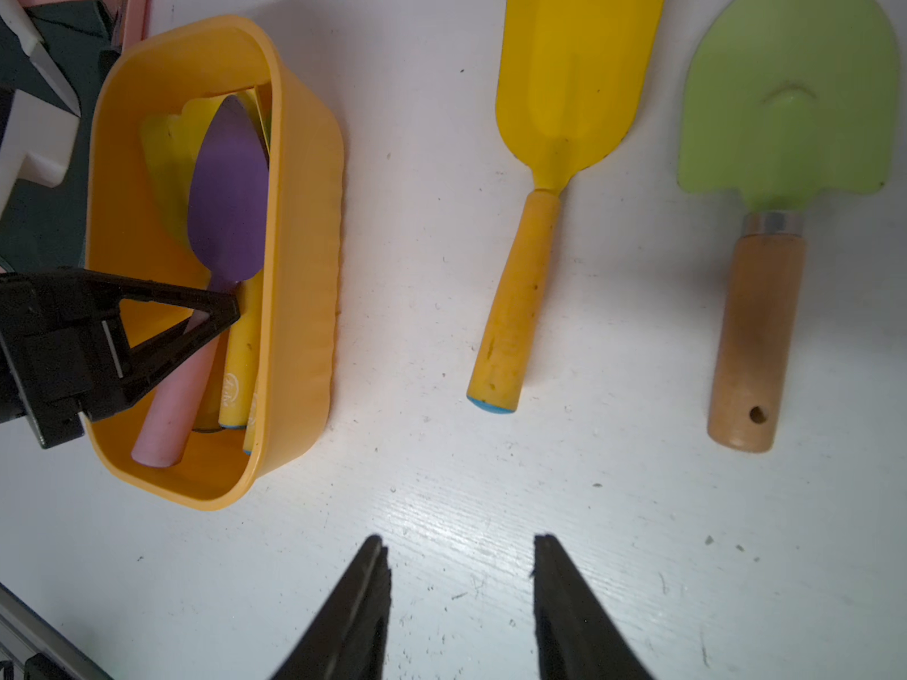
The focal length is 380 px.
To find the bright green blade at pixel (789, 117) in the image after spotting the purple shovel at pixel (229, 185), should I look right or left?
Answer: right
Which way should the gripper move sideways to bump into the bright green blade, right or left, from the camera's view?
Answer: right
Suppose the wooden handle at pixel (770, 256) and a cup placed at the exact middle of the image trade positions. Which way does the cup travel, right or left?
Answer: right
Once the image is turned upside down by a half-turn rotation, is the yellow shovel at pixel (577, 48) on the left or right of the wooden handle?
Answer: right
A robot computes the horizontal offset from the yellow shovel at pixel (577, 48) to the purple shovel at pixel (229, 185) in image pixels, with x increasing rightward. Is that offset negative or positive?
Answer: negative
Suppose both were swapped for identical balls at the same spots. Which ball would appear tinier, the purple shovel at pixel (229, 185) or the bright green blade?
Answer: the purple shovel
